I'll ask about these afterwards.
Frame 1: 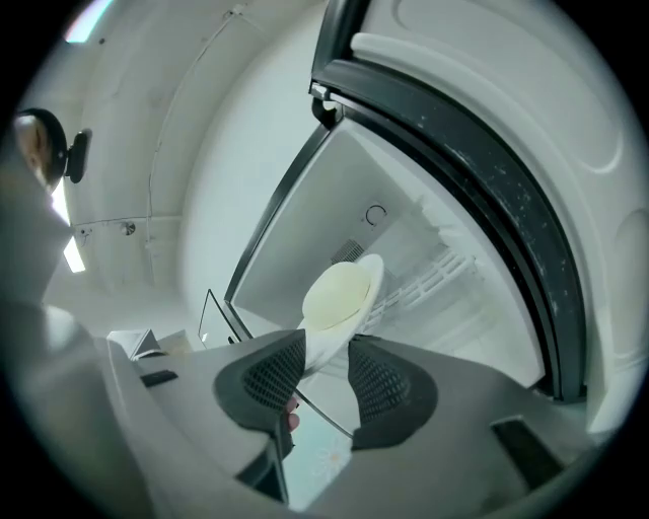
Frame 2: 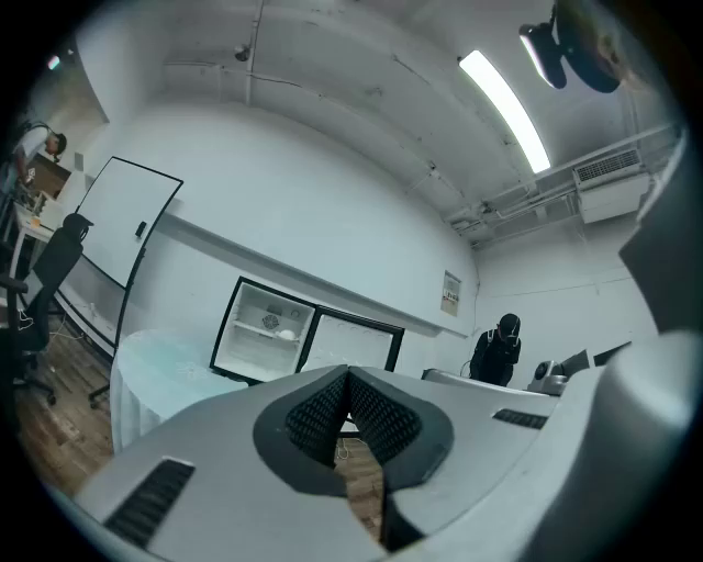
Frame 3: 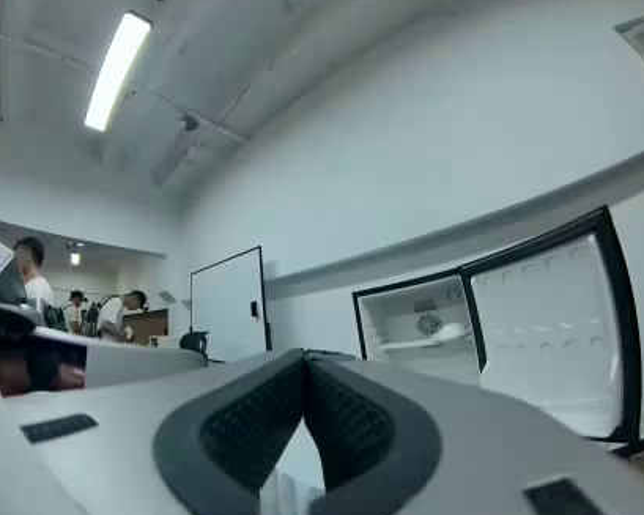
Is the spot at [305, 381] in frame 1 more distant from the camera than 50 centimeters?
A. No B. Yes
A
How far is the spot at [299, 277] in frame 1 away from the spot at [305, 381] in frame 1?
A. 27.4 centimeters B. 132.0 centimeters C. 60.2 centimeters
A
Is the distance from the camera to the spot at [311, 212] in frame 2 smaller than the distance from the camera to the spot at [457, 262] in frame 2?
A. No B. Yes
B
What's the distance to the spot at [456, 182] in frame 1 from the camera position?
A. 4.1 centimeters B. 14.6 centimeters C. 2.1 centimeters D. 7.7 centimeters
D
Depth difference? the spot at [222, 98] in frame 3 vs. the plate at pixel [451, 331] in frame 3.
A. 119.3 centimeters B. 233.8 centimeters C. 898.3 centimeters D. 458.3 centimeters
A
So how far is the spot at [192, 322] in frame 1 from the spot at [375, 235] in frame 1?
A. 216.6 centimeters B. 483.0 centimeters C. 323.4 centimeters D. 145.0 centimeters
C
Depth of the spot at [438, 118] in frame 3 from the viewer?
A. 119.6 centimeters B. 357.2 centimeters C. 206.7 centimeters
A
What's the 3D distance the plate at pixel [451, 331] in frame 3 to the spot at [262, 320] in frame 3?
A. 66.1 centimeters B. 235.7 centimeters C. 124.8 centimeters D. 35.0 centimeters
C
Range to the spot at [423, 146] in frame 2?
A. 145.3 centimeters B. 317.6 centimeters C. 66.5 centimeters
A
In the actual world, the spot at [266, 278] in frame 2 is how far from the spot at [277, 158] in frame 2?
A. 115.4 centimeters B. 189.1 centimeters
A
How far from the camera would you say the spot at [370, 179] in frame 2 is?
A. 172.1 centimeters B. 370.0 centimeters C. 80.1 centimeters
A
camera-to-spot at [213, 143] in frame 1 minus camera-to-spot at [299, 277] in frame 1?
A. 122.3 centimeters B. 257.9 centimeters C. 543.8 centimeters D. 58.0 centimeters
D
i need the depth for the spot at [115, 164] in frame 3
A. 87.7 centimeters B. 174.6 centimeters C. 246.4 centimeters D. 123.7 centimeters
C
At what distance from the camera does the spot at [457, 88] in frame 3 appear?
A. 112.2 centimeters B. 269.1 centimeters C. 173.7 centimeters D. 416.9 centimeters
A
